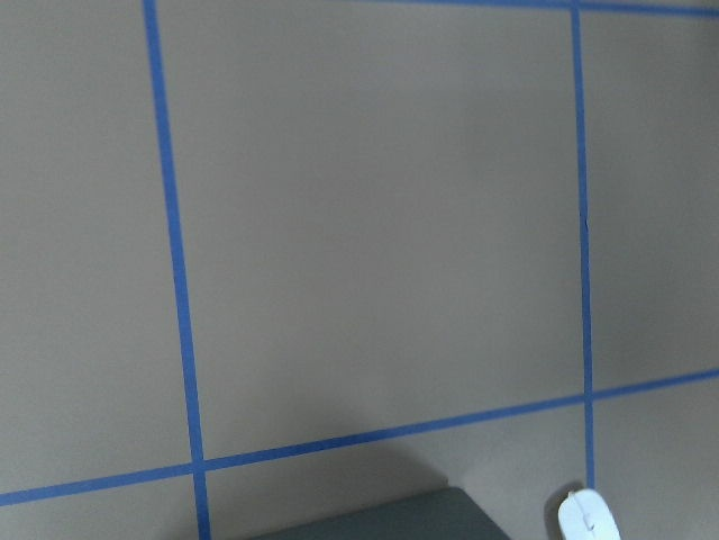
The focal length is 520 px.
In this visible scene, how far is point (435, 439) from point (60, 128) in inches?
16.84

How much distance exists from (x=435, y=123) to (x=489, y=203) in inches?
3.70

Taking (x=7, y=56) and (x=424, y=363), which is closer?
(x=7, y=56)

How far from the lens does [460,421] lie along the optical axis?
1.704 feet

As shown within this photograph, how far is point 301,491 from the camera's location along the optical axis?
18.88 inches

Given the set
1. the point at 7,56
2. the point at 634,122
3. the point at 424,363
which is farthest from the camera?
the point at 634,122

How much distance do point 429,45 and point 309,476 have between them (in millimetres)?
414

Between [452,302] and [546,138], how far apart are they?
190 mm

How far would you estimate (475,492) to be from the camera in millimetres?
528

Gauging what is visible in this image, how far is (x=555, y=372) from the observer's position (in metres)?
0.546

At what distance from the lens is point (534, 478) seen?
545 mm

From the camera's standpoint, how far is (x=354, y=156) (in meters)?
0.474

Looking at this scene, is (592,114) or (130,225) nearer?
(130,225)

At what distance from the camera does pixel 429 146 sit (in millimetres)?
492

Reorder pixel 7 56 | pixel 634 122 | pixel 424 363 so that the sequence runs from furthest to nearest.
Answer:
pixel 634 122
pixel 424 363
pixel 7 56

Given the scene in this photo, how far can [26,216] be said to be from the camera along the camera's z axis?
0.406m

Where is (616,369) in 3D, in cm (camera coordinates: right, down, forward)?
(27.9, 10.6, 56.6)

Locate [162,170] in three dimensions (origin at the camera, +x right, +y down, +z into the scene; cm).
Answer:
(-16.2, -8.4, 42.9)

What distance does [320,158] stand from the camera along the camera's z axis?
0.465 metres

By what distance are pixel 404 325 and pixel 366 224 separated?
0.339ft

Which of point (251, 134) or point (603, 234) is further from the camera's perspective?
point (603, 234)

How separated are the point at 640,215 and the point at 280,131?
1.284ft

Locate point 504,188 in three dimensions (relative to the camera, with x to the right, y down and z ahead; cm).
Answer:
(14.4, -8.3, 51.7)
